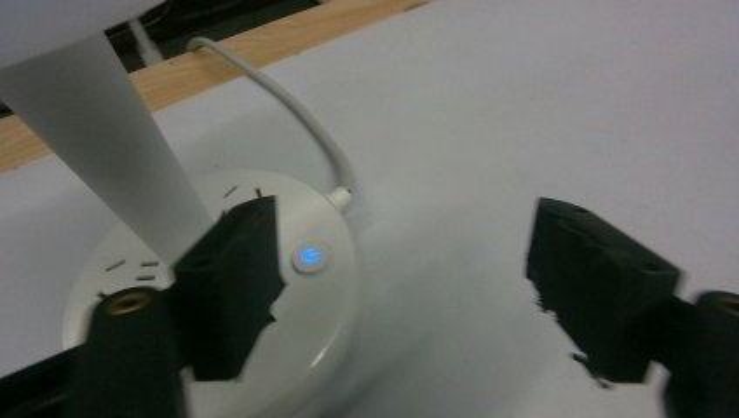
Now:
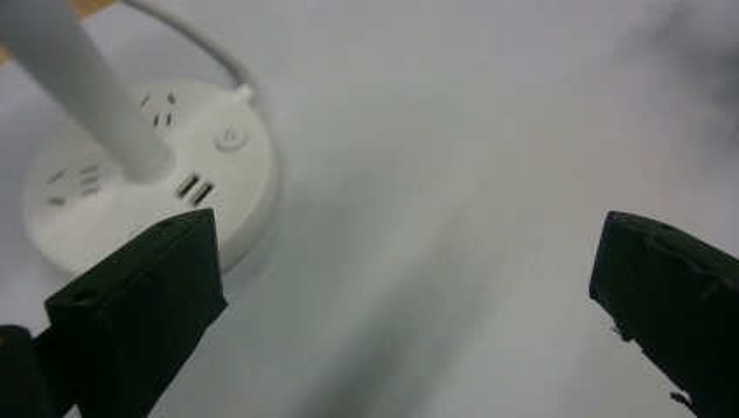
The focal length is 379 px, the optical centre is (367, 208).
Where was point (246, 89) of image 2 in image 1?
[343, 192]
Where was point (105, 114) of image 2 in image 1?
[166, 226]
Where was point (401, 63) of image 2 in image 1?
[532, 183]
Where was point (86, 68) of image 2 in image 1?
[152, 177]
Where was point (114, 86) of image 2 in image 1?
[184, 195]
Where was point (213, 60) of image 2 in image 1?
[317, 147]
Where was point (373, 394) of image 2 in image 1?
out of view
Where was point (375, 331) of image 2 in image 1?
out of view
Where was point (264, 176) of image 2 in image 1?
[340, 320]
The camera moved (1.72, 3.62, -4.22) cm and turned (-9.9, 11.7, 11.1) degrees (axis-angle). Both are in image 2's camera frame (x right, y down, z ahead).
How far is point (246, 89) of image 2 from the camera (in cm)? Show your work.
Same point in image 1: (343, 192)
Lens distortion: small
Corrected for the turn = (343, 192) rotated by (9.9, -11.7, -11.1) degrees = (253, 137)
Shift in y = 137 − 89 = 48 px
Pixels from centre = 137 − 208 = -71 px
Depth = (focal length × move down − pixels from centre × move ahead) ÷ shift = (379 × 3.62 − (-71) × (-4.22)) ÷ 48 = (1371.98 − 299.62) ÷ 48 = 1072.36 ÷ 48 = 22.3 cm
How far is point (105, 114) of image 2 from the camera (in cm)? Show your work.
Same point in image 1: (166, 226)
Lens distortion: small
Corrected for the turn = (166, 226) rotated by (9.9, -11.7, -11.1) degrees = (56, 211)
Shift in y = 211 − 114 = 97 px
Pixels from centre = 211 − 208 = 3 px
Depth = (focal length × move down − pixels from centre × move ahead) ÷ shift = (379 × 3.62 − 3 × (-4.22)) ÷ 97 = (1371.98 − (-12.66)) ÷ 97 = 1384.64 ÷ 97 = 14.3 cm
